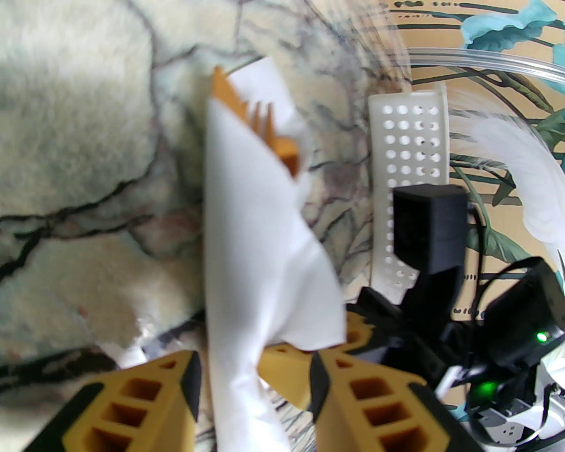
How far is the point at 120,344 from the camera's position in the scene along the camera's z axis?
87 millimetres

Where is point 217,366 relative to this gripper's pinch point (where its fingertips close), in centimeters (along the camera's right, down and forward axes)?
(-1.1, 1.7, 2.1)

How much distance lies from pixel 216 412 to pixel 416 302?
0.134m

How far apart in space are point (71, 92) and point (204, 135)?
55 mm

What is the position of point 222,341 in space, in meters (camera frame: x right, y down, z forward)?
(-0.014, 0.050, 0.110)

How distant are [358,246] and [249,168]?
0.674 ft

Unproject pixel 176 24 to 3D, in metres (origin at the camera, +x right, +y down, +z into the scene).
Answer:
(-0.030, -0.071, 0.088)

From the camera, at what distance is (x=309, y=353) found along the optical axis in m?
0.134

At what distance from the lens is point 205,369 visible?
0.403 ft

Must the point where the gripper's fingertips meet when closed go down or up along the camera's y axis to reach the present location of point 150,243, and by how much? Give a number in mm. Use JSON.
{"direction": "up", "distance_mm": 37}

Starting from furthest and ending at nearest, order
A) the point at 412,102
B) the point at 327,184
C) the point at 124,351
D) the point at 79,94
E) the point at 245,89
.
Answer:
the point at 412,102, the point at 327,184, the point at 245,89, the point at 124,351, the point at 79,94

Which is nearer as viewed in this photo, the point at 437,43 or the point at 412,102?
the point at 412,102

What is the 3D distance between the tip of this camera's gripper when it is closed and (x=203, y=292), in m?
0.034

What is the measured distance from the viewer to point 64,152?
67 millimetres

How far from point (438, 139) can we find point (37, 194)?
284mm

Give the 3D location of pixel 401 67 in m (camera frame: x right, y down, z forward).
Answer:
(0.265, -0.274, 0.437)

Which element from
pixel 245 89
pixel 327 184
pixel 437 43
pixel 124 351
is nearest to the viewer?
pixel 124 351

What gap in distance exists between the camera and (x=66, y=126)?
0.066 m

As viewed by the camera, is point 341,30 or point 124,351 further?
point 341,30

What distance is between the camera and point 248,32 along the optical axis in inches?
4.71

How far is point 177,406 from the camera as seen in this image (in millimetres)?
63

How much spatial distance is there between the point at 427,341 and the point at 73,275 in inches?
6.78

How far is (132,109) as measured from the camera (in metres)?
0.083

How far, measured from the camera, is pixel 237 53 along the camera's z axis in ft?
0.381

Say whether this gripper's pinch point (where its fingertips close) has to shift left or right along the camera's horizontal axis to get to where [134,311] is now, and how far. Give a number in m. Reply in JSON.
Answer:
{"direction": "left", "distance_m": 0.037}

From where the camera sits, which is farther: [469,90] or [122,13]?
[469,90]
